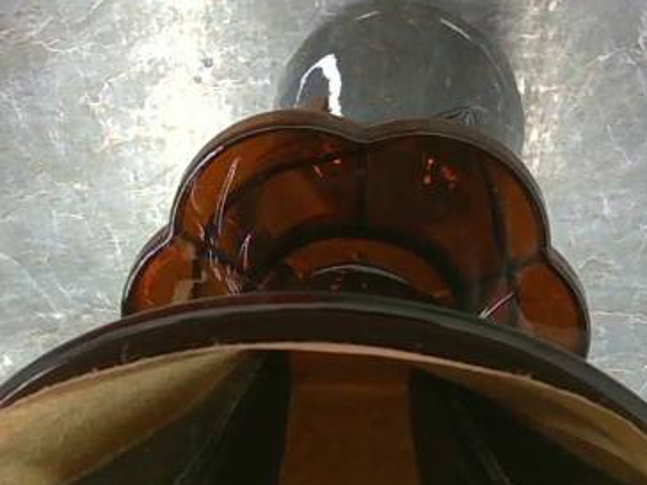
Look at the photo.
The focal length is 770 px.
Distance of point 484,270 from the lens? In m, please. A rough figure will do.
about 0.14 m
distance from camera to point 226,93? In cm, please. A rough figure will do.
about 29 cm
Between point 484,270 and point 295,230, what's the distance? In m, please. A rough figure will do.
about 0.04 m
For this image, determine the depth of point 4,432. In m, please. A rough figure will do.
about 0.10 m
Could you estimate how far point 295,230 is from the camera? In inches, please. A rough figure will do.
about 6 in
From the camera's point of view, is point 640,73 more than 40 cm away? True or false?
false
